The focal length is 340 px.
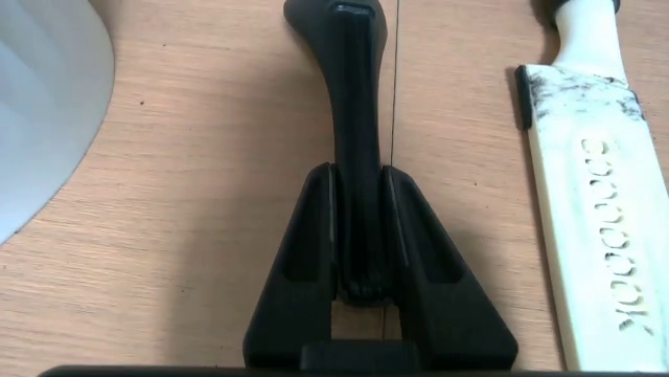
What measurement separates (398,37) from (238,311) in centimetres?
14.5

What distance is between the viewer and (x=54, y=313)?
0.127 metres

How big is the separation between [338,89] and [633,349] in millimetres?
138

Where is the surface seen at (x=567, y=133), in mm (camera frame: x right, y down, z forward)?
(99, -23, 143)

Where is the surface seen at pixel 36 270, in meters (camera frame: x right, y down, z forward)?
(-0.116, 0.032, 0.132)

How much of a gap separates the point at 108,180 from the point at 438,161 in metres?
0.141

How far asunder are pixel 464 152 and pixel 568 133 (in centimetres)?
4.2

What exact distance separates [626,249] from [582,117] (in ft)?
0.184

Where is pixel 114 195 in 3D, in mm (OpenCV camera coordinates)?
(-91, 3, 142)

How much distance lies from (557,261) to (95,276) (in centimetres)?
17.7

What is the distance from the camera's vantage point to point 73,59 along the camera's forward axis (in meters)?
0.147

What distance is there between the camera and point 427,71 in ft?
0.538

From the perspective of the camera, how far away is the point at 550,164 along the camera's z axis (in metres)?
0.139

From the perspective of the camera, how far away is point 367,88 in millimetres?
134

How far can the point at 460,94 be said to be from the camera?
6.31 inches

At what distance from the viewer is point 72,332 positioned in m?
0.125

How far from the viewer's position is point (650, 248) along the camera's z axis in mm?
128

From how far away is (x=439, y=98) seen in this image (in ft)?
0.522
